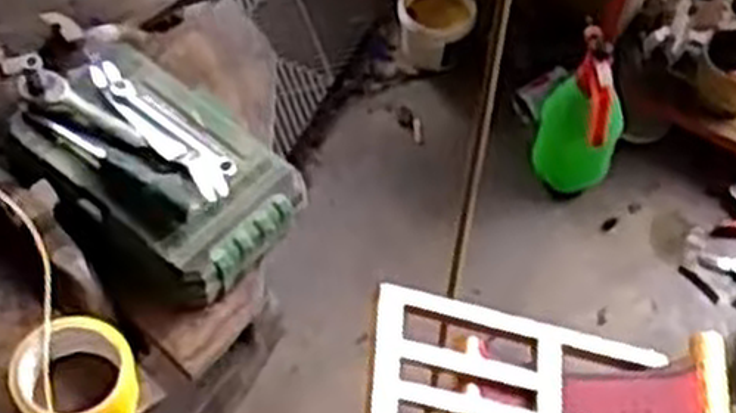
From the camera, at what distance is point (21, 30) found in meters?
1.078

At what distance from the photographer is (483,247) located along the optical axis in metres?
1.689

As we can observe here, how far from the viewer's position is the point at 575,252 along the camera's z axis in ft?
5.691

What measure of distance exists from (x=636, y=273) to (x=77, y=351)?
1.015m

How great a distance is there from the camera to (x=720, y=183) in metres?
1.792

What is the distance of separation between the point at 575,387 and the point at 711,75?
2.230 feet

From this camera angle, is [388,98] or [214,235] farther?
[388,98]

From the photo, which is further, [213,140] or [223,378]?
[223,378]

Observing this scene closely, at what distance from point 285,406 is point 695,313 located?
60.8 centimetres

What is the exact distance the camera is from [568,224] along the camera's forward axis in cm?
175.6

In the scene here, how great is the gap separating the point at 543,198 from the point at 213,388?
0.700 metres

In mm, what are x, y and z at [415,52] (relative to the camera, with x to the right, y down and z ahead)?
(73, -236, 1832)

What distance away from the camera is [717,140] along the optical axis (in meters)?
1.799

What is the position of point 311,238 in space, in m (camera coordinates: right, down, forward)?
(-0.082, 0.047, 1.745)

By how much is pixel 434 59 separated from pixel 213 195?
937 millimetres

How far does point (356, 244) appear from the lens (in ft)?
5.744

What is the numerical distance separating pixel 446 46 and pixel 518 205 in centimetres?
27.0

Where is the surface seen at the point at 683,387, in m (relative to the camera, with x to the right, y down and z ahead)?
(0.347, 0.198, 1.289)

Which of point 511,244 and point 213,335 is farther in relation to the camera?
point 511,244

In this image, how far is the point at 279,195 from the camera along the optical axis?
0.958 m

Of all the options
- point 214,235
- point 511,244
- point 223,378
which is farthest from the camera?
point 511,244

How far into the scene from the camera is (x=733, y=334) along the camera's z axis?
5.524 ft

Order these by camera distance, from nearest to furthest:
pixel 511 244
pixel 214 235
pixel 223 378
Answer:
pixel 214 235 < pixel 223 378 < pixel 511 244
